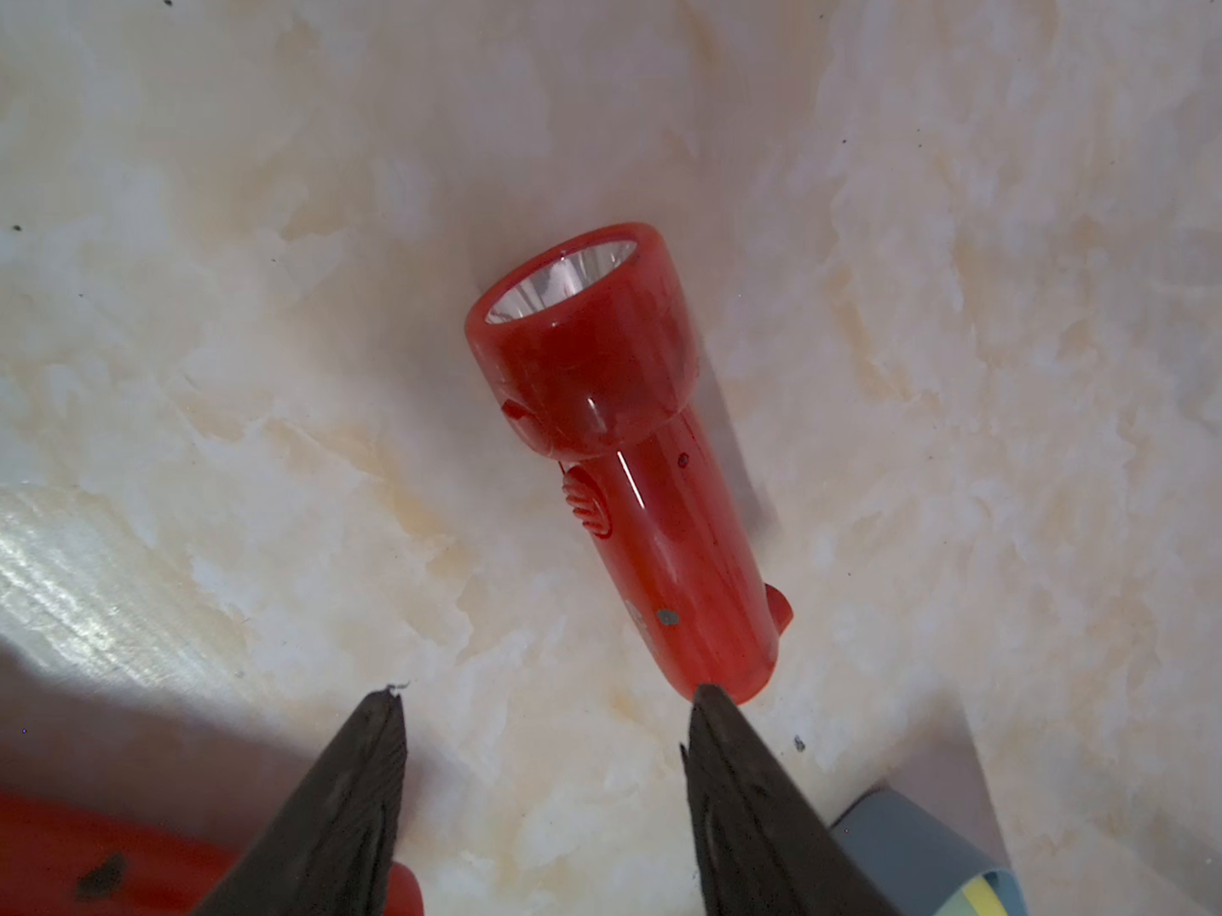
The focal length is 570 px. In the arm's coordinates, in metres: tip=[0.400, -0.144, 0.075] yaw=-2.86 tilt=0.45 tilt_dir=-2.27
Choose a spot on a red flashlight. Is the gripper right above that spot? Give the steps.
Red flashlight: at (578, 329)
Going straight down, the gripper lands at: (449, 559)
Offset right in the picture: about 0.016 m
Offset up in the picture: about 0.060 m
Picture right, in the arm's axes = (cos(yaw), sin(yaw)) = (cos(-2.86), sin(-2.86)) = (-0.961, -0.278)
Picture up, in the arm's axes = (-sin(yaw), cos(yaw)) = (0.278, -0.961)
Move = offset right * picture right + offset up * picture up = 0.016 * (-0.961, -0.278) + 0.060 * (0.278, -0.961) = (0.001, -0.062) m
Goal = tip + move = (0.400, -0.144) + (0.001, -0.062) = (0.401, -0.206) m
Distance to move = sqrt(0.001^2 + (-0.062)^2) = 0.062 m
Lined up (within 0.02 m)? 0.062 >= 0.02, so no
